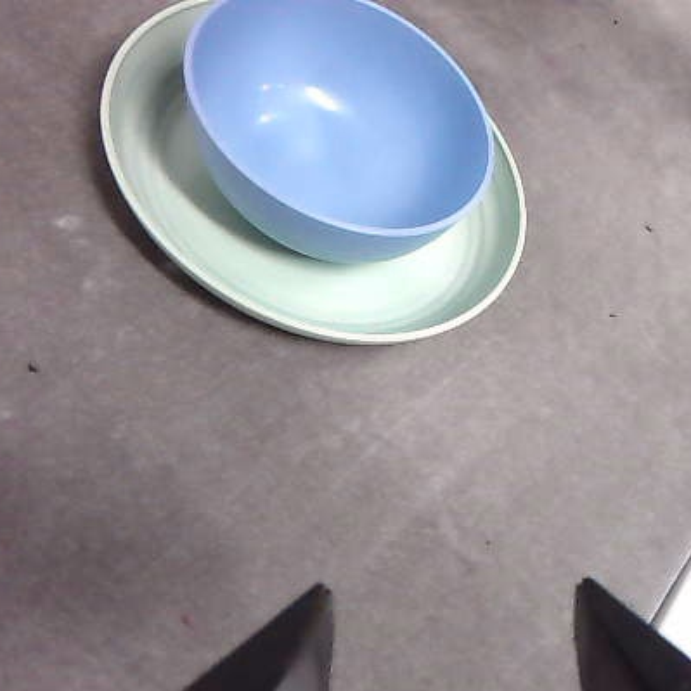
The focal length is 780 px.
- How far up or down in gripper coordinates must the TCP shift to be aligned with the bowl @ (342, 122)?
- Up: 7.1 cm
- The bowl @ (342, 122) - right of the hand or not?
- No
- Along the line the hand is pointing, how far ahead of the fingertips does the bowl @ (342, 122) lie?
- 32.6 cm
